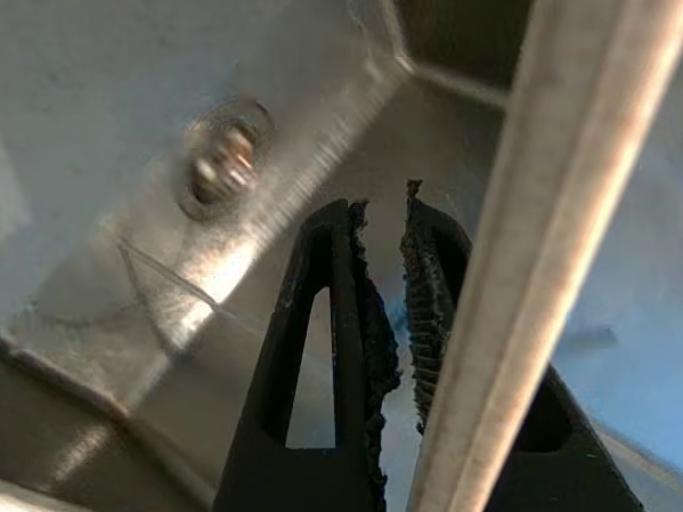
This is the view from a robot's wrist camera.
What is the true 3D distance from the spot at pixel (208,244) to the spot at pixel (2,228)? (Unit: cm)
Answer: 43cm
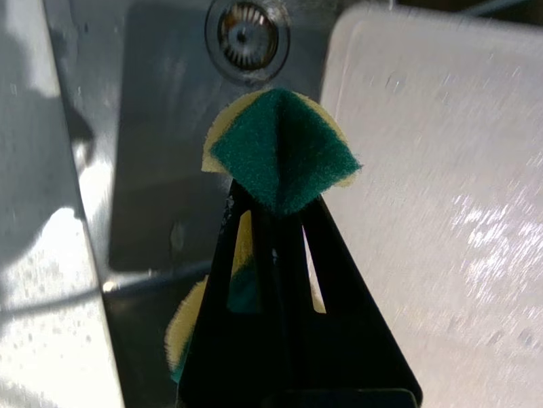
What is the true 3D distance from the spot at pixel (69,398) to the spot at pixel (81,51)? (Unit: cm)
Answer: 34cm
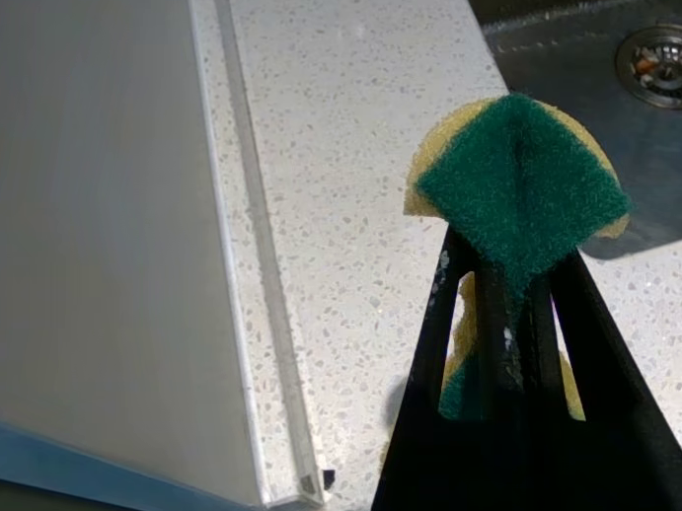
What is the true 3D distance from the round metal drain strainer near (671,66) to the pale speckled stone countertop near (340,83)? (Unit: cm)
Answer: 44cm
